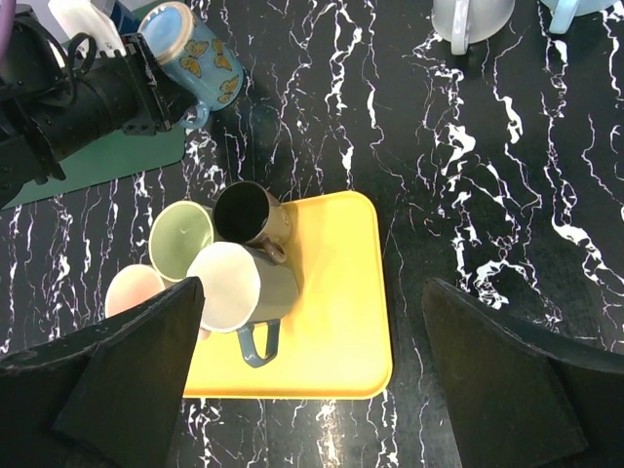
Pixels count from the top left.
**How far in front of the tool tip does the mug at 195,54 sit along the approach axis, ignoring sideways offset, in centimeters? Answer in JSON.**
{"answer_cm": 36.9}

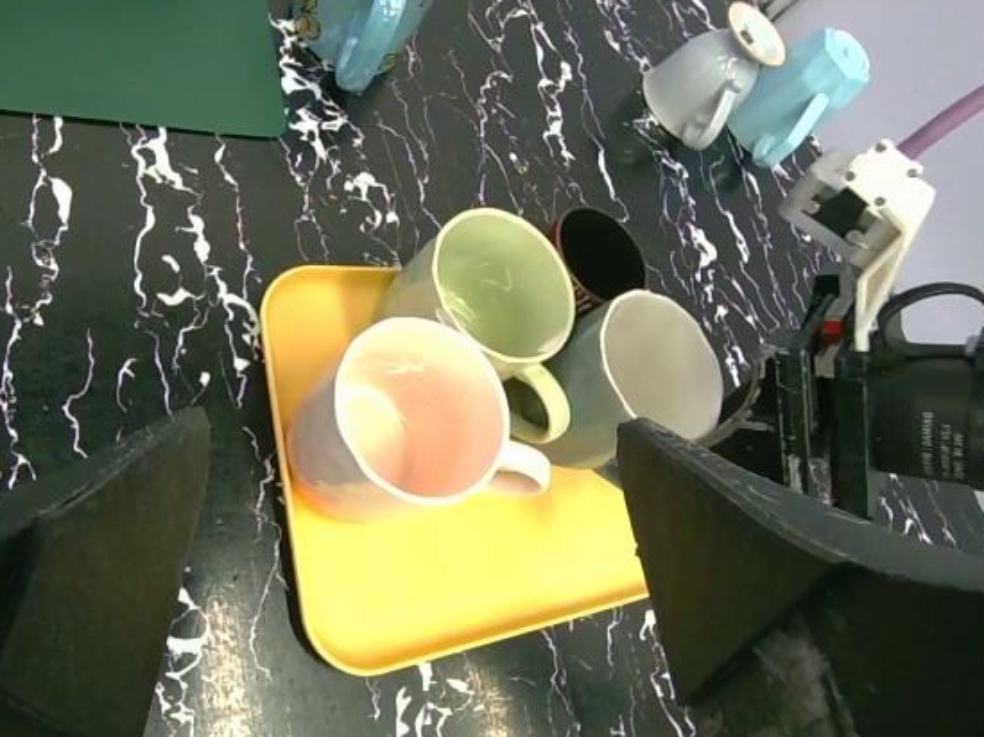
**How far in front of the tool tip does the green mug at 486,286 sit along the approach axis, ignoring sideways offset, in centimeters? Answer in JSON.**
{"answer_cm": 21.3}

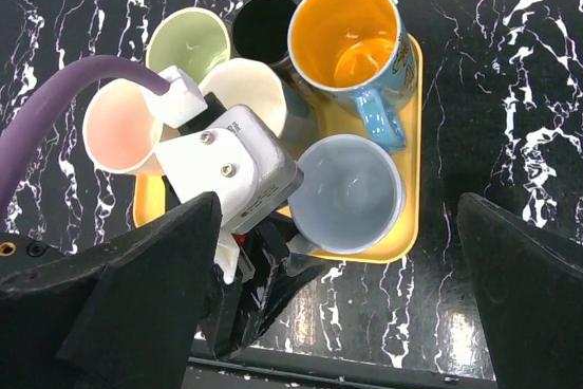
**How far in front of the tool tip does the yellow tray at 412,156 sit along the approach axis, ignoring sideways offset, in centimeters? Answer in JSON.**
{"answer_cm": 16.1}

